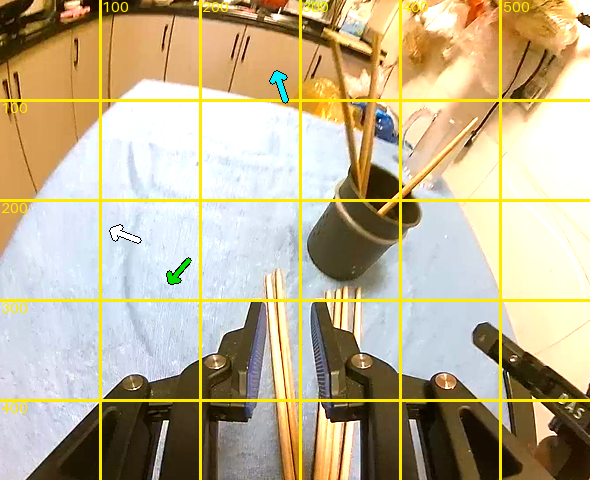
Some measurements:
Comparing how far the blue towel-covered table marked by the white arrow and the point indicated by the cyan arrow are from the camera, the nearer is the blue towel-covered table marked by the white arrow.
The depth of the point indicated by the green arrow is 22 centimetres.
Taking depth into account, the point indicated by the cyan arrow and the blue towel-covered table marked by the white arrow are 131 centimetres apart.
